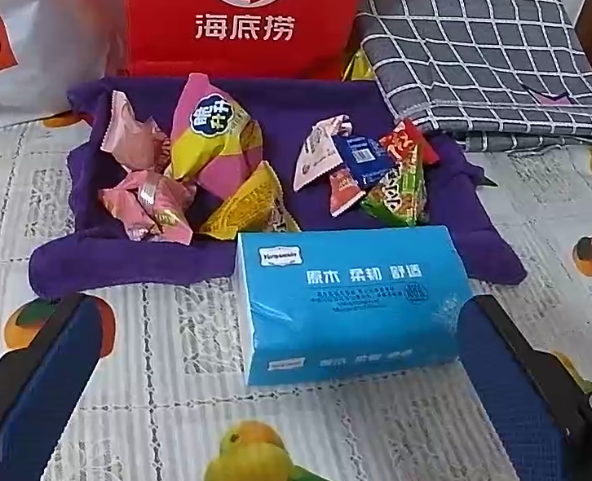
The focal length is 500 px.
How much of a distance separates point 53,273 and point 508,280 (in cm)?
36.4

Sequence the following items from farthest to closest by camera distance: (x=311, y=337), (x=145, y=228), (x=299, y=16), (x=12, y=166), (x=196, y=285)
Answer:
(x=299, y=16) → (x=12, y=166) → (x=196, y=285) → (x=145, y=228) → (x=311, y=337)

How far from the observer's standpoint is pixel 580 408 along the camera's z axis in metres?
0.076

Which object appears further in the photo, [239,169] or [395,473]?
[239,169]

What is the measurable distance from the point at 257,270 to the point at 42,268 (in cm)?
15.7

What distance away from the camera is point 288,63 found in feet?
1.596

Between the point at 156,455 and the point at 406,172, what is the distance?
0.905 feet

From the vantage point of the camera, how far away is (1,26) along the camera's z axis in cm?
34.8

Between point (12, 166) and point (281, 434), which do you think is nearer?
point (281, 434)

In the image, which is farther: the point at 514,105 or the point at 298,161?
the point at 514,105

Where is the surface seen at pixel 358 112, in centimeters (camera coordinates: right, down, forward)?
(6.6, -13.3, 50.9)

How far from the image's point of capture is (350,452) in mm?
307

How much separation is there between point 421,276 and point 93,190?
254 millimetres

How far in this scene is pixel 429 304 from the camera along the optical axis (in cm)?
31.7

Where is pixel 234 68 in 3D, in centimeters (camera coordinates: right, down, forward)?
(-6.2, -17.1, 48.0)

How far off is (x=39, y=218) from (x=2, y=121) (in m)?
0.141

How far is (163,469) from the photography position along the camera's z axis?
0.280 m

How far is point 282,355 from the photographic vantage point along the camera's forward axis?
11.69 inches

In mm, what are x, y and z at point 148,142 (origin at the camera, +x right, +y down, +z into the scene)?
(-117, -76, 380)

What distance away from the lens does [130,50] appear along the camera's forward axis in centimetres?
44.1

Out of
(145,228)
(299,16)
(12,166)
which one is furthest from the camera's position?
(299,16)

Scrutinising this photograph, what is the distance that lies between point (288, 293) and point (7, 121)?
34.5cm

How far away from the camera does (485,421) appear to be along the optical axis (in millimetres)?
330
